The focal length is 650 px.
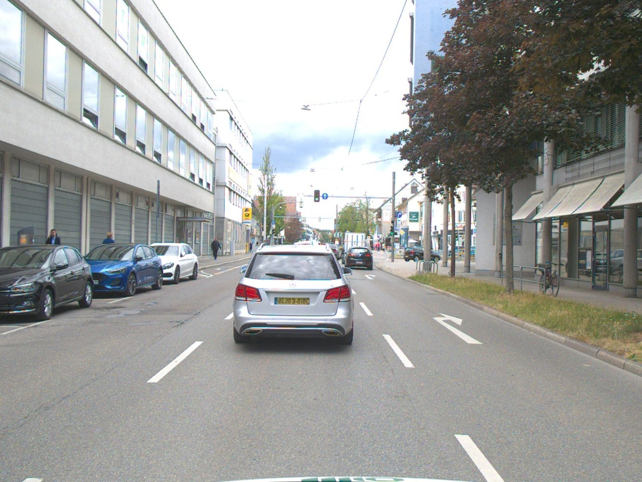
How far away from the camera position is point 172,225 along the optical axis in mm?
43369

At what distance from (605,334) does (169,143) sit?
31.8 meters

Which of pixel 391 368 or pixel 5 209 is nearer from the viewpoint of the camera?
pixel 391 368

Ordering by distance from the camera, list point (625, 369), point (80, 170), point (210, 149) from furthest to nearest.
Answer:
point (210, 149), point (80, 170), point (625, 369)

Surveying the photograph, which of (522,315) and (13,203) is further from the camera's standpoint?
(13,203)

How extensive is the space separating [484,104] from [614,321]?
335 inches

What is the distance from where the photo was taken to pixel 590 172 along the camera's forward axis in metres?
25.2

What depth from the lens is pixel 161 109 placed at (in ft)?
116

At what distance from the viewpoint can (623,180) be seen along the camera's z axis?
2154 centimetres

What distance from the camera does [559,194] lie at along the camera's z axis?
27.1 metres

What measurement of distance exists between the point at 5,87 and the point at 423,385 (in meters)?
15.6

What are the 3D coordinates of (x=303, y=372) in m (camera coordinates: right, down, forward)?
(-0.23, 1.59, 8.21)

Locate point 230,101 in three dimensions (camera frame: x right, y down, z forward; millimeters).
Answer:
(-8870, -12951, 62991)

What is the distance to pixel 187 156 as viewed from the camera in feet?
144

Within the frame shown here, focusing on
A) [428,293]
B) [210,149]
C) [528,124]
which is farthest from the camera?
[210,149]

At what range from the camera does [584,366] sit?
8.98 meters

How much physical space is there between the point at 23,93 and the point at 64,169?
5.35 meters

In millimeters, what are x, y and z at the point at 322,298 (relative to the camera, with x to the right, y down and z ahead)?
(16, 746, 8825)

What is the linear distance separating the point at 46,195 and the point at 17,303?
39.3ft

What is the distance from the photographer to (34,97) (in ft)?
66.2

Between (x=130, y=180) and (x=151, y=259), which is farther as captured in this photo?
(x=130, y=180)

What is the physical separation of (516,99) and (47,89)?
1465cm

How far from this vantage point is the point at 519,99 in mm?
17275
